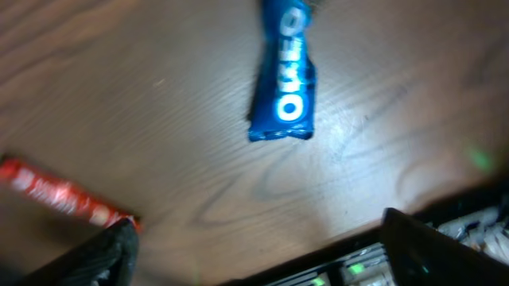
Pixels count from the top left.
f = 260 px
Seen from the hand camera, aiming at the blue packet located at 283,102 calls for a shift up.
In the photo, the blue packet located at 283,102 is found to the right of the gripper.
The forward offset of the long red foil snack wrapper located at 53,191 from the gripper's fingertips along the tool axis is 6 inches.
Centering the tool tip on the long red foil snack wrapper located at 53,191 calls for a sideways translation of 8 inches left.
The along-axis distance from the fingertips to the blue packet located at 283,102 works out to 5 inches.
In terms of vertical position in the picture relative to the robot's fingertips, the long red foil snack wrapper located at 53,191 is further up.
